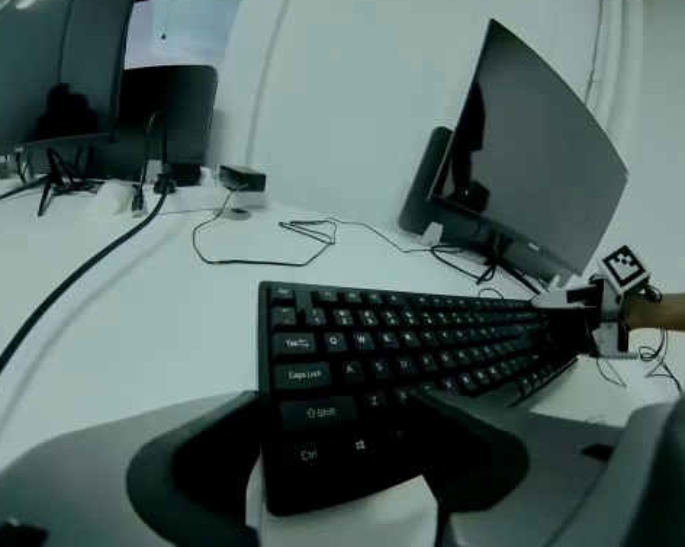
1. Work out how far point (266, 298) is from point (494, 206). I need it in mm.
452 mm
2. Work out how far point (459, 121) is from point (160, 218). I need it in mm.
499 mm
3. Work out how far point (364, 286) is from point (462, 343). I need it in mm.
144 mm
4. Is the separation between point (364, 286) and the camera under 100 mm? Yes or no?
no
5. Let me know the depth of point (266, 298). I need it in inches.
5.2 in
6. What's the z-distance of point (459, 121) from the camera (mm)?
304 mm
